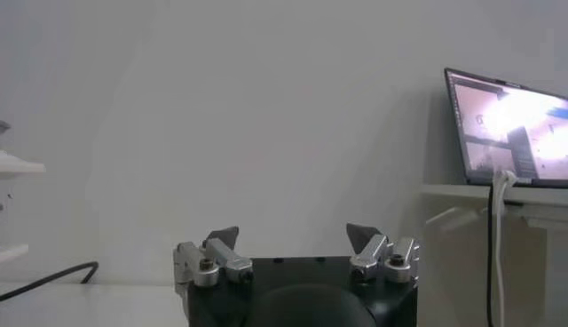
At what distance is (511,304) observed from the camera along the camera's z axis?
68.7cm

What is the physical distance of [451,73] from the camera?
63.4 cm

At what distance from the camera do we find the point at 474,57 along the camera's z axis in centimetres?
70.4

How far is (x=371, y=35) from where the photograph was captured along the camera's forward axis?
0.627m

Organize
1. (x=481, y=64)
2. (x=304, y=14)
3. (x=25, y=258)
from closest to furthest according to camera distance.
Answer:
(x=25, y=258)
(x=304, y=14)
(x=481, y=64)

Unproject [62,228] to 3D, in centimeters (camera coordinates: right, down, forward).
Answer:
(-36.6, 9.8, 47.4)

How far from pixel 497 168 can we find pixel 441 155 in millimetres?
112

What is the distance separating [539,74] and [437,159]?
15.91 inches

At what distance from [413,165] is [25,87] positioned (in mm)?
732

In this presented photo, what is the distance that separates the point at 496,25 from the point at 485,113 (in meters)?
0.274

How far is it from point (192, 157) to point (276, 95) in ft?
0.651

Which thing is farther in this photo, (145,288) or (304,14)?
(304,14)

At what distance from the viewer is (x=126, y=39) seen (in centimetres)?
49.9

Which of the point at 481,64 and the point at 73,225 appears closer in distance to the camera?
the point at 73,225

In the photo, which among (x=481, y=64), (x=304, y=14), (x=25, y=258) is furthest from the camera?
(x=481, y=64)

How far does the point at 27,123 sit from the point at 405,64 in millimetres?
721

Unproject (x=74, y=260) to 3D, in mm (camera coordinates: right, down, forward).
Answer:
(-350, 151, 477)

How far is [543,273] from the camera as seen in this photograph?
484mm

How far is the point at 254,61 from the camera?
0.558 m

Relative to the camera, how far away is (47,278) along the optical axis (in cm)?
45.3

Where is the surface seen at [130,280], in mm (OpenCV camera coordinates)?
(-266, 191, 497)

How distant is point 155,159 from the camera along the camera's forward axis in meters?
0.510

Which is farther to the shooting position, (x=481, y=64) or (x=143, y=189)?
(x=481, y=64)
